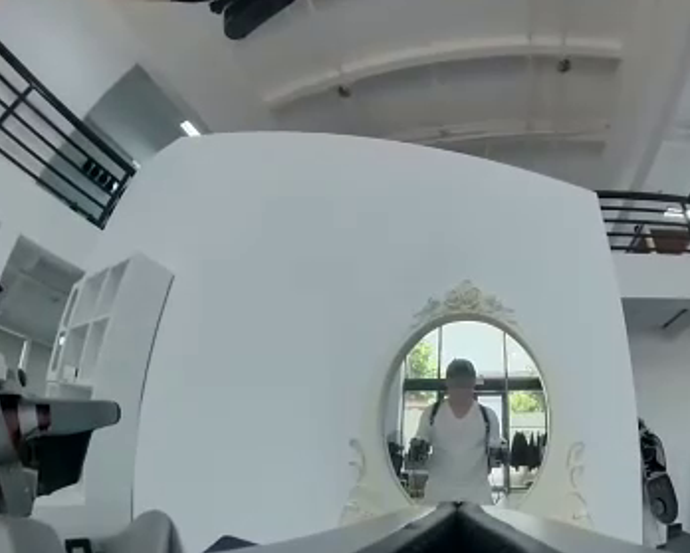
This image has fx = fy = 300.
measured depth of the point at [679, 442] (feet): 5
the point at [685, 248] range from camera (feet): 6
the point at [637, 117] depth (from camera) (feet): 9
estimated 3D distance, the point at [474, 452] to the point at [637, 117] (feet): 17
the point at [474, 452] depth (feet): 2
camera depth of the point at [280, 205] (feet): 5
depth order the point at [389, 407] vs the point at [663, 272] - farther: point at [663, 272]
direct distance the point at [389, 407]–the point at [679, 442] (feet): 13
